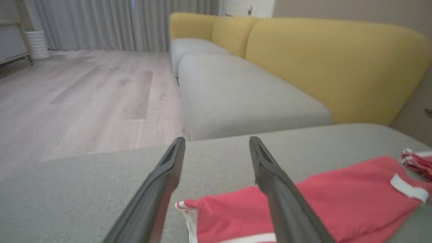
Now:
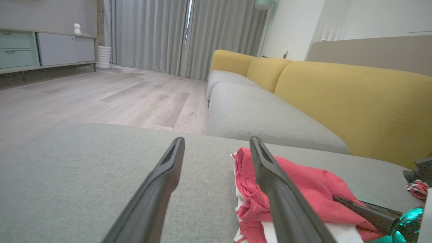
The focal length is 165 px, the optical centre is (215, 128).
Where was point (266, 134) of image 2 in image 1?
[251, 117]
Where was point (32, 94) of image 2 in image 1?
out of view
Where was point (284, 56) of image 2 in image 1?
[249, 12]
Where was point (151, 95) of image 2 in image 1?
[110, 82]
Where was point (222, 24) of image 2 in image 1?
out of view
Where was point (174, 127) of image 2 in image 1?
[147, 117]
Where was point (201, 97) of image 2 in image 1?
[167, 74]
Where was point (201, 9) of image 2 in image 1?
out of view
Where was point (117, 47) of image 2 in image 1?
[51, 28]
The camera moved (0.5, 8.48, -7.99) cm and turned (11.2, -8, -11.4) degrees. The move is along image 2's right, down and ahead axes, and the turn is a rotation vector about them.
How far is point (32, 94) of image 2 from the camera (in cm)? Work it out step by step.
Same point in image 1: out of view, so can't triangulate
Depth ≈ 130.1 cm
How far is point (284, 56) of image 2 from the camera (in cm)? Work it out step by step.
Same point in image 1: (249, 12)
Lens distortion: small
Without the rotation = (249, 12) rotated by (-11.2, 8, 11.4) degrees = (287, 61)
Parallax in y = 61 - 56 = 5 px, too small to triangulate
Depth ≈ 218.8 cm
